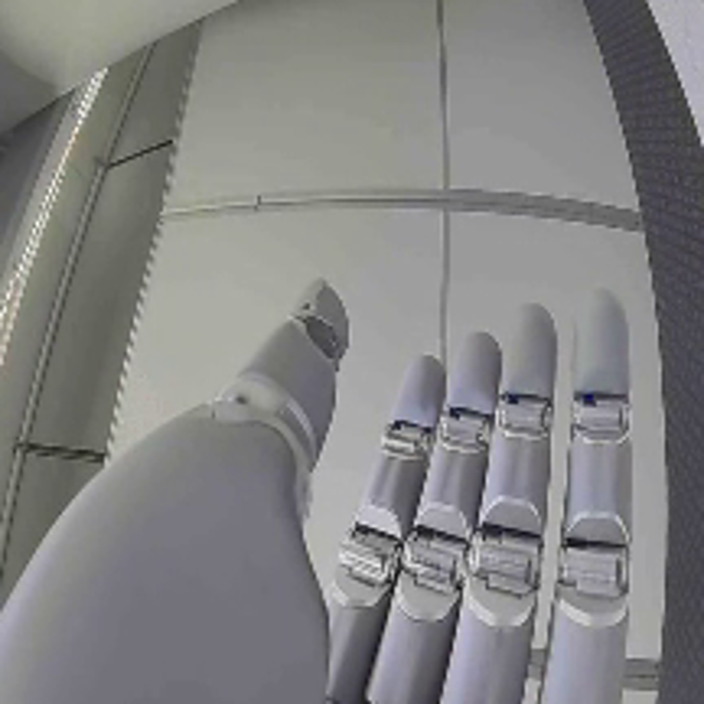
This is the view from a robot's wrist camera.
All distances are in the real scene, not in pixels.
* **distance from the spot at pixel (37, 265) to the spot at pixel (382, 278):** 1.15 metres
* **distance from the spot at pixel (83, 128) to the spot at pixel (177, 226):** 0.71 metres
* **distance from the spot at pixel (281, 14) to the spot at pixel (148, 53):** 0.74 metres
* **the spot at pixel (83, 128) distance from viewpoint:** 1.39 metres
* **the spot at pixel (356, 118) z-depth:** 1.08 metres
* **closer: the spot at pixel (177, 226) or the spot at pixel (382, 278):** the spot at pixel (382, 278)
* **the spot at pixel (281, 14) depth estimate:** 1.26 metres
